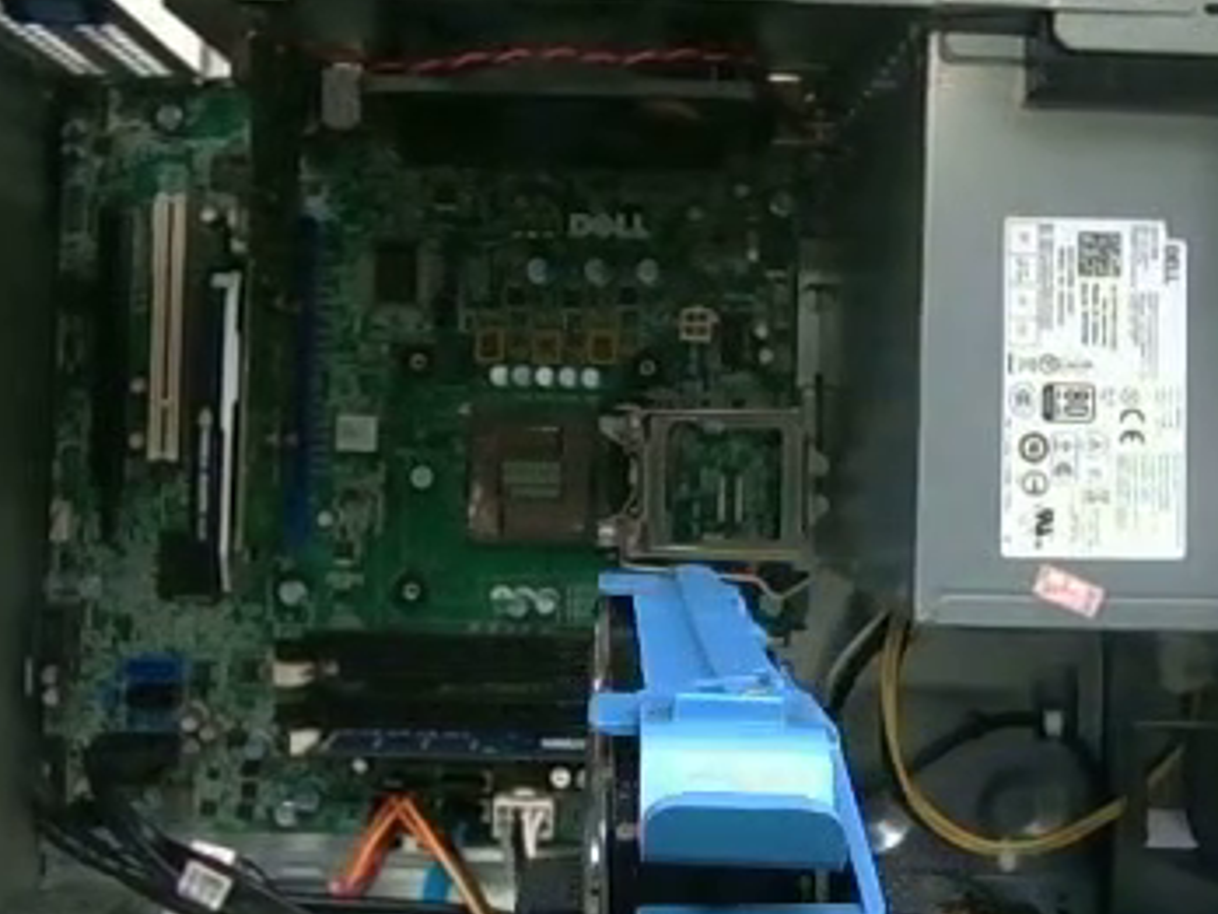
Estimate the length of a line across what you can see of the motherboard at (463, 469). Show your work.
Real span ≈ 24.2 cm
Edges: (57, 450), (805, 486)
Span in pixels = √((805 − 57)² + (486 − 450)²) = 749 px
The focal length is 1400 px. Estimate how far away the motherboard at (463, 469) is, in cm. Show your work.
Depth = focal length × real span / span in pixels = 1400 × 24.2 / 749 = 45.2 cm
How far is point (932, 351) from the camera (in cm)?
31.6
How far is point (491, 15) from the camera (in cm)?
31.0
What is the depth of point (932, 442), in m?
0.316
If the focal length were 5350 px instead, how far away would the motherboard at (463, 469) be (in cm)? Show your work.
Depth = focal length × real span / span in pixels = 5350 × 24.2 / 749 = 172.9 cm
